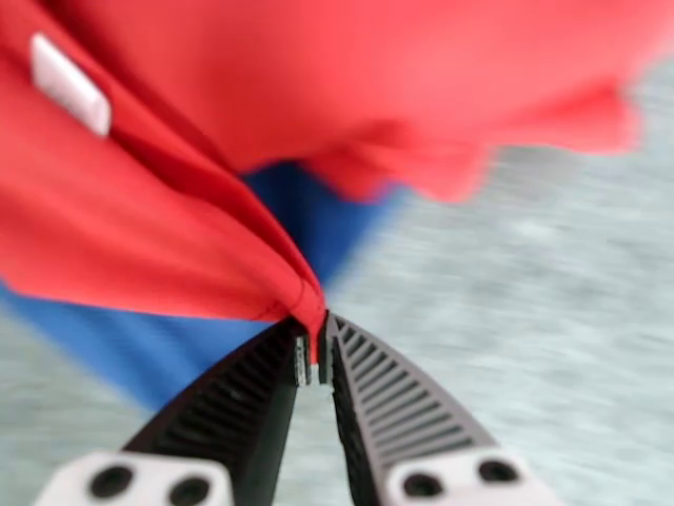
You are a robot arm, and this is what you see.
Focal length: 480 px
how far is the white tag at (x=70, y=84) from the blue shirt at (x=316, y=216) in real life
Round it. 3 inches
The blue shirt at (x=316, y=216): more than 3 inches from the lens or not? yes
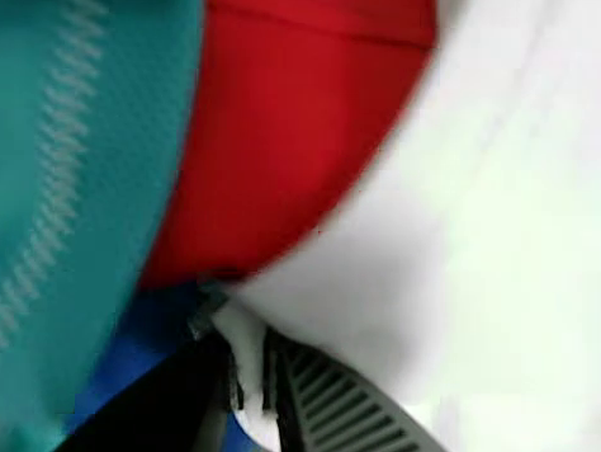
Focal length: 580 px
how far is the surface at (x=307, y=371) from the surface at (x=387, y=450) in real life
Round it. 1 inch
The surface at (x=356, y=354): more than 3 inches from the lens or not? yes
